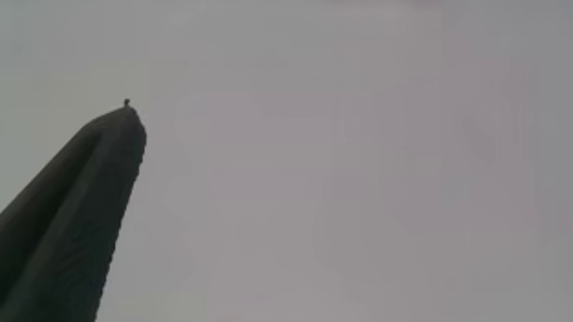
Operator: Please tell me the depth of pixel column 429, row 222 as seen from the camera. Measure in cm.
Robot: about 28.4 cm
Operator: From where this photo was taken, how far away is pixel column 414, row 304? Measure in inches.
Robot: about 10.0 in
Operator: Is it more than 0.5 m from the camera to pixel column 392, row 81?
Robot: no
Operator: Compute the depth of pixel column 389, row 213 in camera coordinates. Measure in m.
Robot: about 0.289 m
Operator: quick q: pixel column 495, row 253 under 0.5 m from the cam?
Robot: yes
